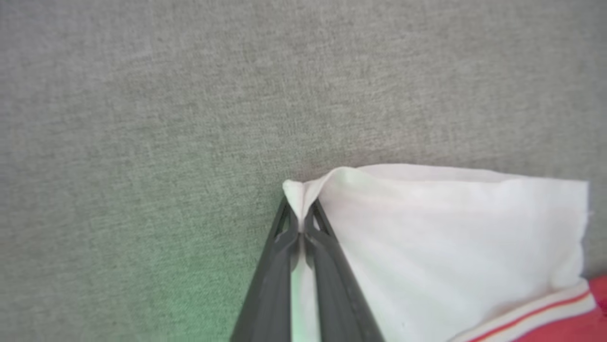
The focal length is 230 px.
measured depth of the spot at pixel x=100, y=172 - 0.090 meters
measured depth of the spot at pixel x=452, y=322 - 0.103 meters
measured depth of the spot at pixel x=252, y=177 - 0.094 meters
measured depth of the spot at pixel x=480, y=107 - 0.099 meters
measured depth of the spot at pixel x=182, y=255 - 0.094 meters
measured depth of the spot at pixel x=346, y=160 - 0.097 meters
